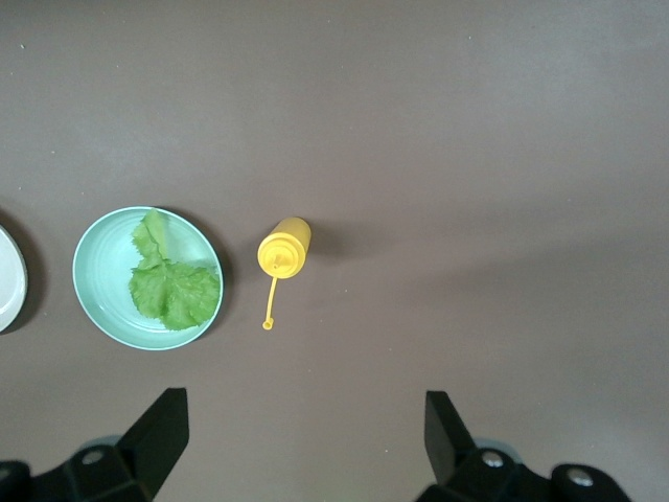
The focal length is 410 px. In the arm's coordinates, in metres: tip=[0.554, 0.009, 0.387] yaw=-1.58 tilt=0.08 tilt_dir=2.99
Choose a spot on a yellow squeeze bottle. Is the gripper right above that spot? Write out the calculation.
Yellow squeeze bottle: at (284, 248)
Going straight down, the gripper lands at: (329, 240)
Offset right in the image ≈ -0.040 m
Offset up in the image ≈ 0.018 m
Image right, in the arm's axes = (cos(yaw), sin(yaw)) = (cos(-1.58), sin(-1.58)) = (-0.009, -1.000)
Image up, in the arm's axes = (-sin(yaw), cos(yaw)) = (1.000, -0.009)
Move = offset right × image right + offset up × image up = -0.040 × (-0.009, -1.000) + 0.018 × (1.000, -0.009) = (0.018, 0.040) m
New position = tip + move = (0.554, 0.009) + (0.018, 0.040) = (0.572, 0.049) m
Distance to move = √(0.018² + 0.040²) = 0.044 m
Lined up (within 0.02 m)? 0.044 ≥ 0.02, so no
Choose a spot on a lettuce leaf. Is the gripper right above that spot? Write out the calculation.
Lettuce leaf: at (168, 288)
Going straight down, the gripper lands at: (329, 240)
Offset right in the image ≈ -0.217 m
Offset up in the image ≈ -0.061 m
Image right, in the arm's axes = (cos(yaw), sin(yaw)) = (cos(-1.58), sin(-1.58)) = (-0.009, -1.000)
Image up, in the arm's axes = (-sin(yaw), cos(yaw)) = (1.000, -0.009)
Move = offset right × image right + offset up × image up = -0.217 × (-0.009, -1.000) + (-0.061) × (1.000, -0.009) = (-0.059, 0.218) m
New position = tip + move = (0.554, 0.009) + (-0.059, 0.218) = (0.495, 0.227) m
Distance to move = √((-0.059)² + 0.218²) = 0.226 m
Lined up (within 0.02 m)? 0.226 ≥ 0.02, so no
